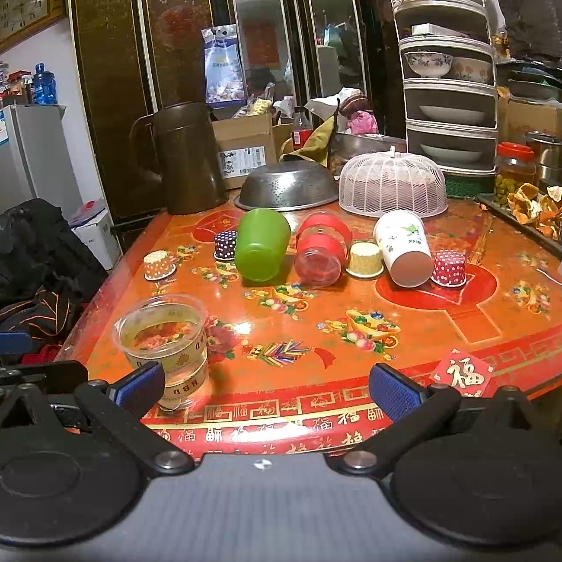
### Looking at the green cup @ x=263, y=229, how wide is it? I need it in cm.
6.2

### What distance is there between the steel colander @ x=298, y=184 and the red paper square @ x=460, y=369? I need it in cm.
50.1

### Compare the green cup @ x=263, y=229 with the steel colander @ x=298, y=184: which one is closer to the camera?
green cup

